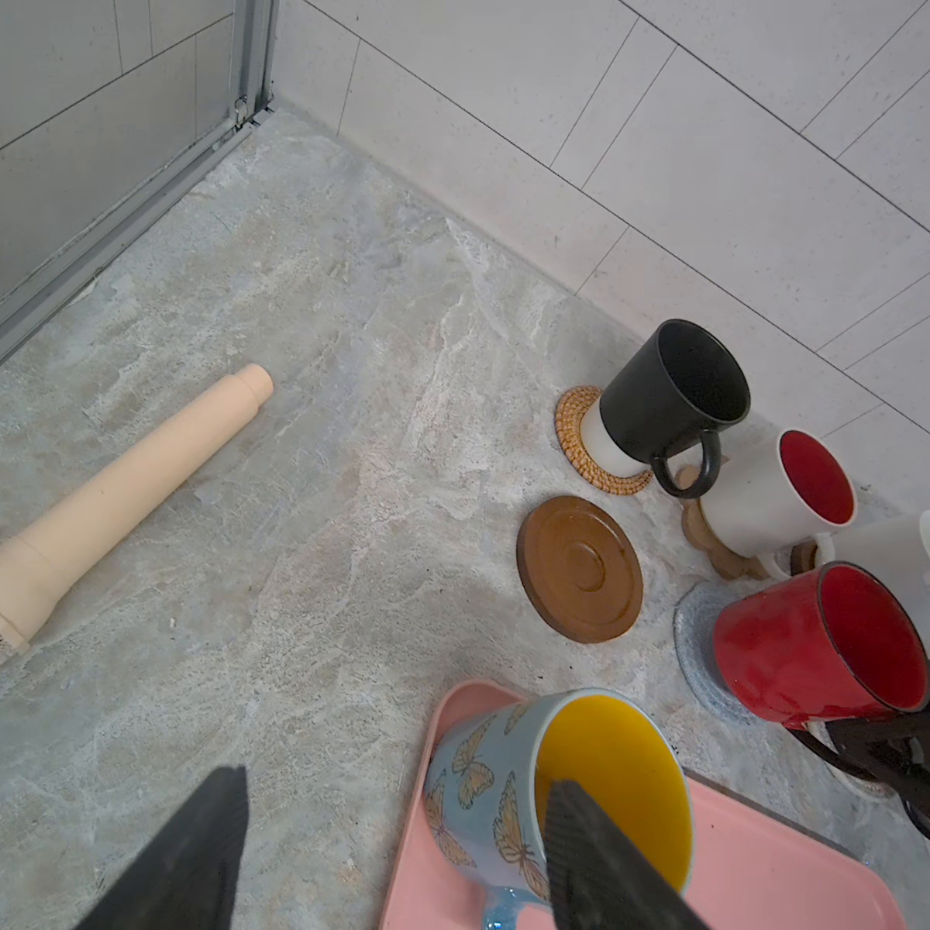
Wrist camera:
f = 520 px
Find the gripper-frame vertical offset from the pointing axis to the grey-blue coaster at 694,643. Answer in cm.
The up/down offset of the grey-blue coaster at 694,643 from the tool axis, in the end effector's frame, is 20 cm down.
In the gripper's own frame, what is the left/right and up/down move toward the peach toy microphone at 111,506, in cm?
In the gripper's own frame, pointing the fingers straight at the peach toy microphone at 111,506 calls for a shift of 15 cm left and 5 cm down.
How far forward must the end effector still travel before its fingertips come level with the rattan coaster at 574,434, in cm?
The axial distance from the jaws to the rattan coaster at 574,434 is 38 cm.
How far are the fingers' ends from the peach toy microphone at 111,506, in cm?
Distance from the claw tips to the peach toy microphone at 111,506 is estimated at 25 cm.
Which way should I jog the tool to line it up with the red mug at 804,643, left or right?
The lateral correction needed for the red mug at 804,643 is to the right.
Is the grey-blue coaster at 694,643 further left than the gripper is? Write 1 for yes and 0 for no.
0
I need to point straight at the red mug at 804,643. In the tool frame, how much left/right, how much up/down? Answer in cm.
The alignment correction needed for the red mug at 804,643 in the gripper's frame is 26 cm right and 14 cm down.
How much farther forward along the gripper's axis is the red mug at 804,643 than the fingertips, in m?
For the fingertips to be even with the red mug at 804,643, the arm must advance 0.19 m.
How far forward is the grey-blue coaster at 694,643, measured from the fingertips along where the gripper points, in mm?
The gripper's remaining advance to be level with the grey-blue coaster at 694,643 is 261 mm.
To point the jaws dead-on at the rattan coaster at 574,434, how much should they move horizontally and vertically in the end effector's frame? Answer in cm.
In the gripper frame, pointing the fingers straight at the rattan coaster at 574,434 calls for a shift of 17 cm right and 8 cm down.
